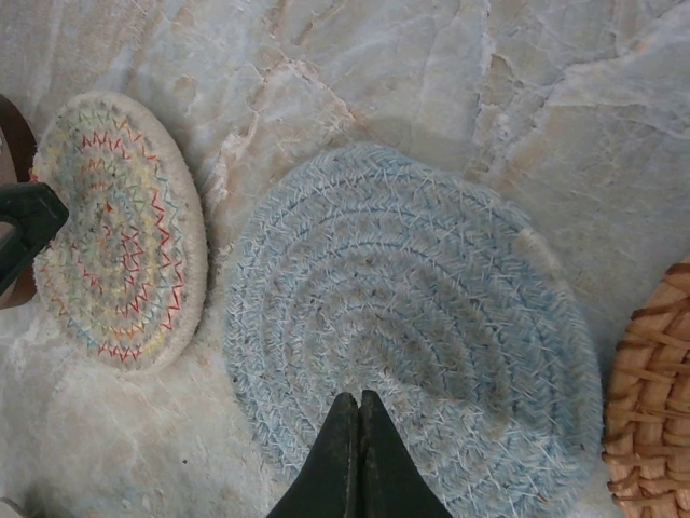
Input: Does point (38, 55) fall at a range of less than 0.3 meters from the camera? True or false?
Output: true
Input: Does point (646, 167) fall at a range of less than 0.051 meters from the camera? True or false?
Output: false
Input: Does point (74, 447) fall at a range of less than 0.099 meters from the camera? True or false?
Output: false
Input: Does point (303, 59) fall at a range of less than 0.3 meters from the camera? True or false?
Output: true
Input: Does point (333, 220) fall at a range of less than 0.063 meters from the camera? True or false?
Output: false
